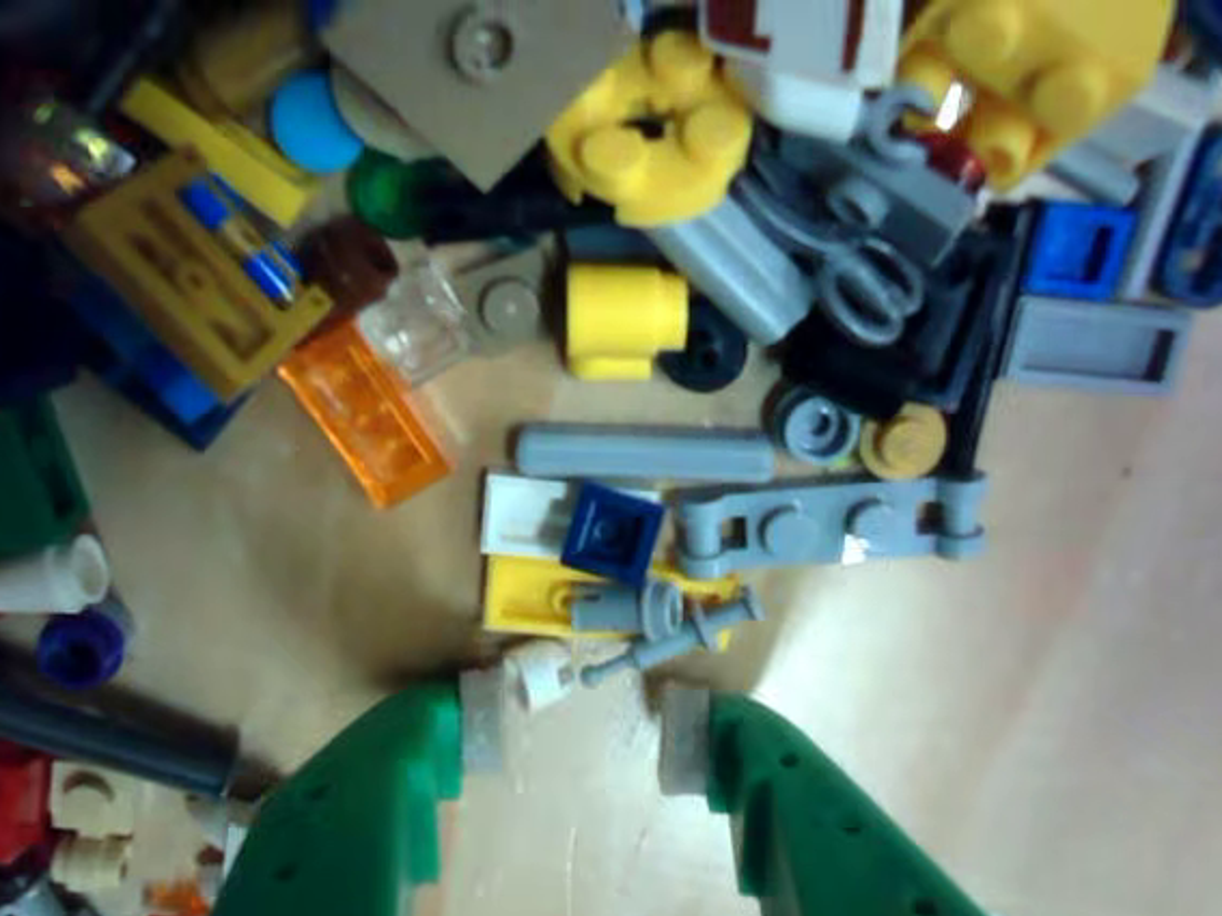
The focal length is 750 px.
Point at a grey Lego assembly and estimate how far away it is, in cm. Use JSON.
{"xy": [861, 518], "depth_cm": 8.3}
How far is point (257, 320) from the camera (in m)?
0.069
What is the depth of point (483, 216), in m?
0.075
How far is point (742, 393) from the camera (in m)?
0.083
